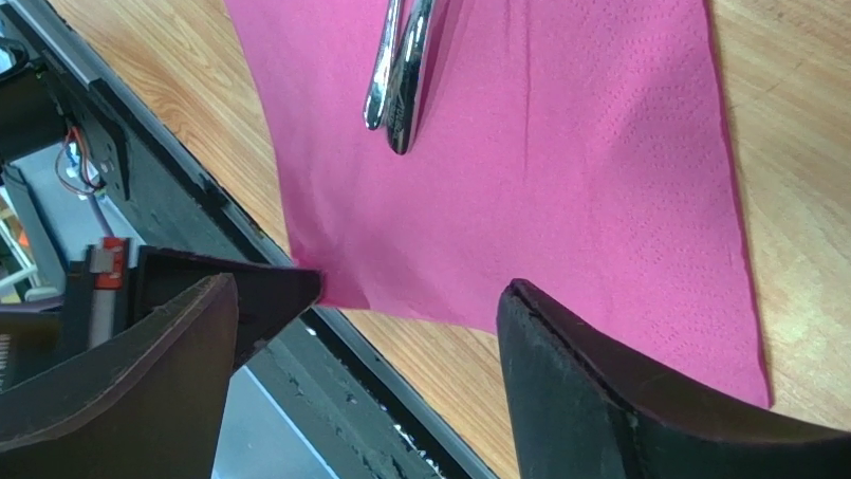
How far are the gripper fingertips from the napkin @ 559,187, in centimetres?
7.5 cm
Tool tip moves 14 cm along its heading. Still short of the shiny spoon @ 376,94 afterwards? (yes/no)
No
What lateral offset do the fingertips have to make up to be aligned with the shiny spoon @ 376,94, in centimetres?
0.4 cm right
